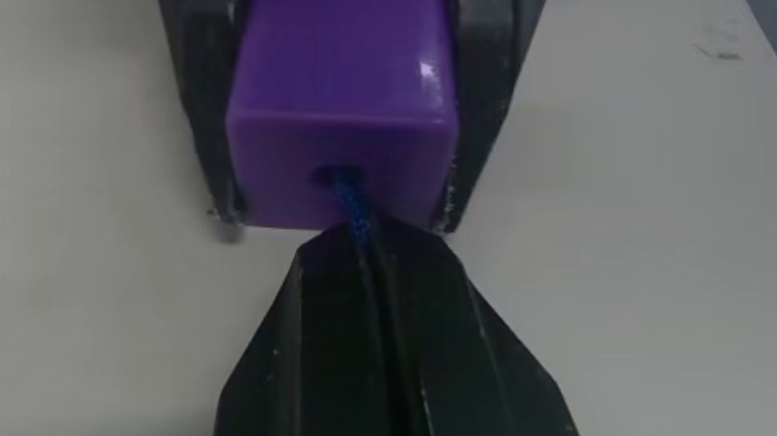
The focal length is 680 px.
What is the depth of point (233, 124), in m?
0.088
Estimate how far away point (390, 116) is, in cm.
8.5
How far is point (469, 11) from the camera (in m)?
0.090
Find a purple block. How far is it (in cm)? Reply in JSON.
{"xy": [343, 73], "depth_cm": 8.8}
